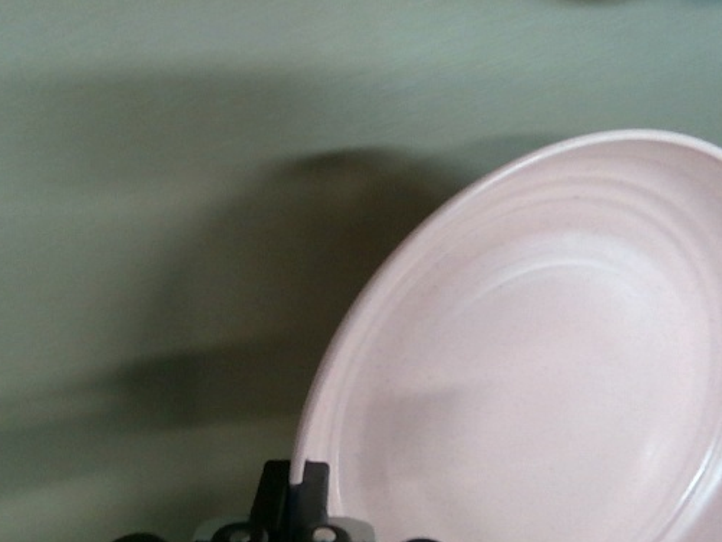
1. What is the depth separation between the surface at [54, 154] and the surface at [646, 241], the farther of the two?
Around 0.027 m.
2. closest to cam between the surface at [349, 247] and the surface at [35, 338]?
The surface at [35, 338].
3. How far from the camera would you say the surface at [401, 39] is?
Around 0.197 m.
4. Depth estimate for the surface at [339, 45], please.
Around 0.188 m.
5. Checking: how far is the surface at [35, 338] from the surface at [349, 247]?
Around 0.110 m.
6. What's the camera depth reading for the surface at [493, 94]?
Around 0.218 m.
7. need distance the surface at [646, 241] to the surface at [54, 154]
Around 0.186 m.
